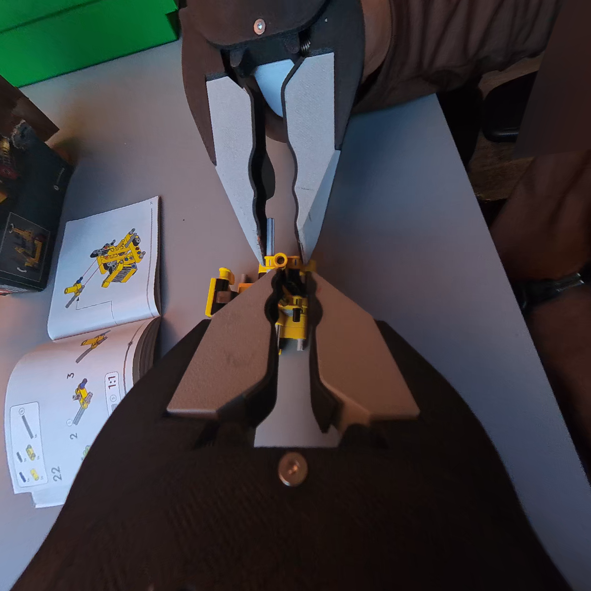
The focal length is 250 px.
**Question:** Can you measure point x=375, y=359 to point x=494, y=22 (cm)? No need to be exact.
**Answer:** 29cm

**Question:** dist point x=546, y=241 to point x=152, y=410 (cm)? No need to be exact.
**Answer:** 28cm

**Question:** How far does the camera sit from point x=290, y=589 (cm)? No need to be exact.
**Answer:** 4cm

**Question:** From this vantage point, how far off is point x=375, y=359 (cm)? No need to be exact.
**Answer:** 8cm

